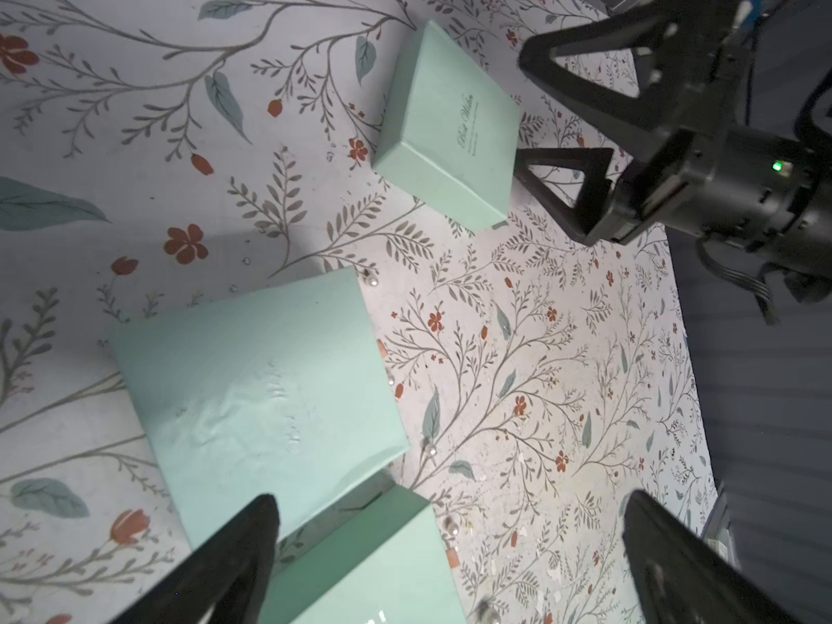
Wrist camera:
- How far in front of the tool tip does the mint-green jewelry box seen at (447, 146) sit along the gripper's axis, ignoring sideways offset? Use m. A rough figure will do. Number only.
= 0.17
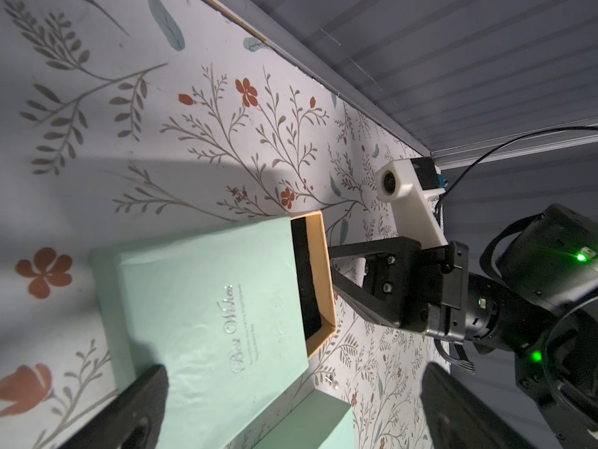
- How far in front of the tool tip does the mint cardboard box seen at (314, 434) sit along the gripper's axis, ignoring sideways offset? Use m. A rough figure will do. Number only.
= 0.04
